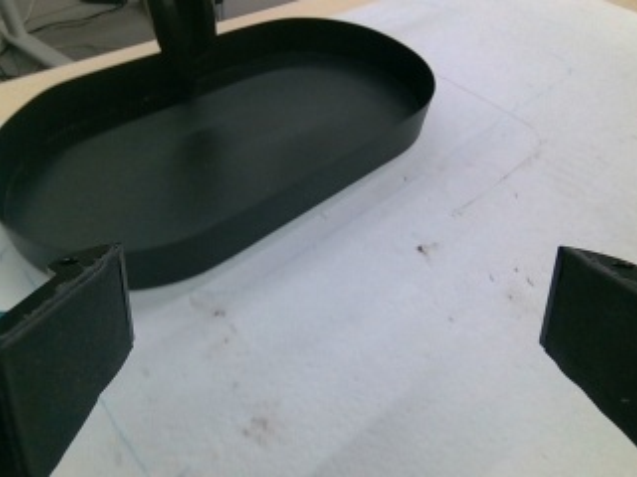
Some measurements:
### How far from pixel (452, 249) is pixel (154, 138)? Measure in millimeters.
198 mm or so.

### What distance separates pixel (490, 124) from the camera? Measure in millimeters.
332 mm or so.

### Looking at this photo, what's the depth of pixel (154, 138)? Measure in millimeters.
Roughly 277 mm.

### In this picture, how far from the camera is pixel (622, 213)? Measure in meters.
Depth: 0.281 m.

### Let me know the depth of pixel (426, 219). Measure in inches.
Looks like 10.2 in.

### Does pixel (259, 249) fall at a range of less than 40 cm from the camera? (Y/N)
Y

